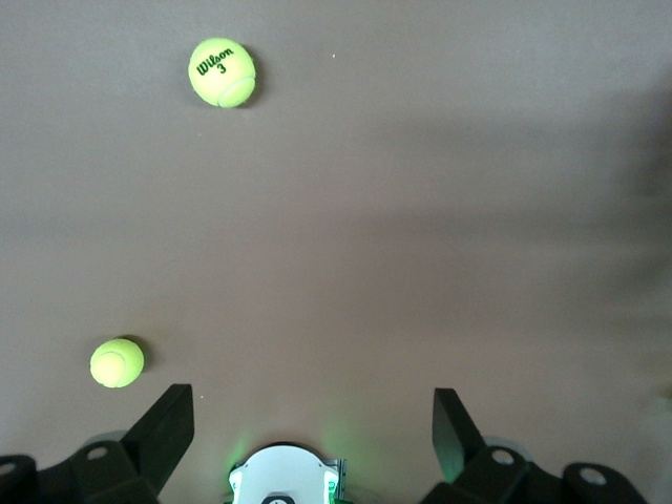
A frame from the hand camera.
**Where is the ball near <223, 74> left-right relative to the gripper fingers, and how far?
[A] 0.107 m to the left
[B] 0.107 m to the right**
A

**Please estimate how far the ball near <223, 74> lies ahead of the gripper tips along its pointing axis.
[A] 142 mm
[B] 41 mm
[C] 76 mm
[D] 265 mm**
D

